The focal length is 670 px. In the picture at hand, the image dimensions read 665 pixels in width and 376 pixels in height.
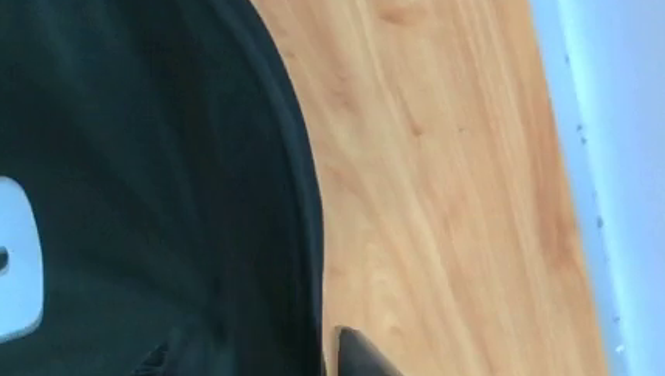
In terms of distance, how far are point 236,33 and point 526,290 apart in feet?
0.834

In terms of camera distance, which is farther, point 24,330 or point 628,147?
point 628,147

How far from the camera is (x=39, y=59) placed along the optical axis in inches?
10.15

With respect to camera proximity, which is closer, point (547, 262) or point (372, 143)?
point (372, 143)

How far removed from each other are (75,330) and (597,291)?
0.353m

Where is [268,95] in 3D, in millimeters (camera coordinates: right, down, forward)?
(-29, -40, 300)

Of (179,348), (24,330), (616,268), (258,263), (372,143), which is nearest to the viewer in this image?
(179,348)

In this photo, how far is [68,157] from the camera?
26.6 cm

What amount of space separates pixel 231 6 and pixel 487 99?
16.5 cm

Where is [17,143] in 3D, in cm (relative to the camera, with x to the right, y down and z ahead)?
(-12.6, -1.8, 26.1)

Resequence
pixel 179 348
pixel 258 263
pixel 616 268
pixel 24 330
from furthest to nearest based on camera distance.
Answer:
pixel 616 268, pixel 258 263, pixel 24 330, pixel 179 348

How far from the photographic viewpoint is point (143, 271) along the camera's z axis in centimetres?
28.2

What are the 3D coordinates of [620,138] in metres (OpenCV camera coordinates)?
(0.172, -0.028, 0.423)

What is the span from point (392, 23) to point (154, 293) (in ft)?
0.591

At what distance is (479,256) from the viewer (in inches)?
16.08

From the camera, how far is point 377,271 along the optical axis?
37.2 centimetres

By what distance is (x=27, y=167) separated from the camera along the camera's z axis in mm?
263

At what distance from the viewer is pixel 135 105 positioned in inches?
10.60

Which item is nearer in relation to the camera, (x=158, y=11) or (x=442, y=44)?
(x=158, y=11)

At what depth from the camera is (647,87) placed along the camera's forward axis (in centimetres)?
39.3

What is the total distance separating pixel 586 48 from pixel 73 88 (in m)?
0.292

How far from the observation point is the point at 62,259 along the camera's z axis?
27.1 cm

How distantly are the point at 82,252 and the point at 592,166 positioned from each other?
1.060 feet
